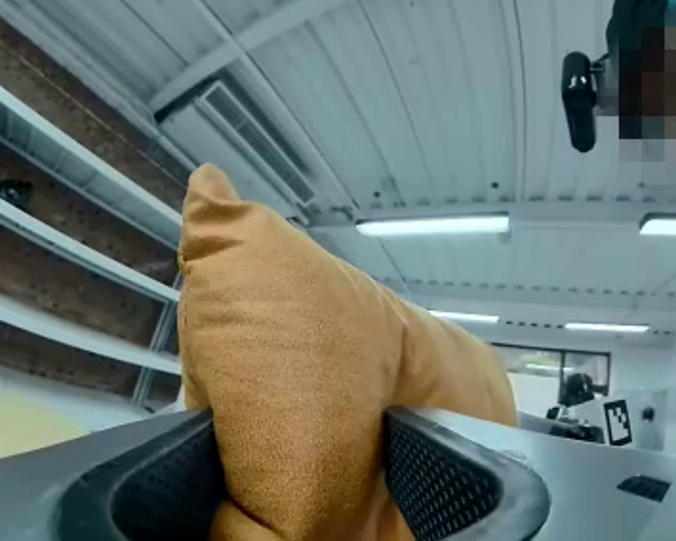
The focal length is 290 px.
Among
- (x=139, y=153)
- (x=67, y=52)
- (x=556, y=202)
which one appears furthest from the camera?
(x=556, y=202)

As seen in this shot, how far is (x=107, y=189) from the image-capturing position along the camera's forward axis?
1310 mm

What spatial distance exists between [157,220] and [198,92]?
35.70 inches

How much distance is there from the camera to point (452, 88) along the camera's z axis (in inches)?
59.03

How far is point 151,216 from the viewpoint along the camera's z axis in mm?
1555

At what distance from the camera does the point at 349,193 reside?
8.815 feet

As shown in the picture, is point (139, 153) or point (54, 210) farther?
point (139, 153)

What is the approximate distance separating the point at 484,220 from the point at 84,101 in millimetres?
2964

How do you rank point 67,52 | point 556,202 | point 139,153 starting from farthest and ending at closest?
1. point 556,202
2. point 139,153
3. point 67,52

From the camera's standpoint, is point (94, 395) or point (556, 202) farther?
point (556, 202)

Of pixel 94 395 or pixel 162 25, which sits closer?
pixel 162 25

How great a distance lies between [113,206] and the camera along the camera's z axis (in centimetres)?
159.8

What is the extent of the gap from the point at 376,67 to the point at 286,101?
670 mm

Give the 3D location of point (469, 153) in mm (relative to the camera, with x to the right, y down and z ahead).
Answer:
(950, -827, 1919)

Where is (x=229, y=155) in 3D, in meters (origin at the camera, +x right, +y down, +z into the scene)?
(-0.811, -0.887, 1.999)

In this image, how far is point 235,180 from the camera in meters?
2.298

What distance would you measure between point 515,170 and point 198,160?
2.469 m

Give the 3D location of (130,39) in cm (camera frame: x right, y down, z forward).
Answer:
(-136.9, -161.5, 134.0)

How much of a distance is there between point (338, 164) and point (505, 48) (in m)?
1.480

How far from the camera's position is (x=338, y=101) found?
5.762 ft

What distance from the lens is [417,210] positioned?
2606 millimetres

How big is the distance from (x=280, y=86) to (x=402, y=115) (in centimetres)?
82.8

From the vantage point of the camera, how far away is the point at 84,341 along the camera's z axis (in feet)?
3.468
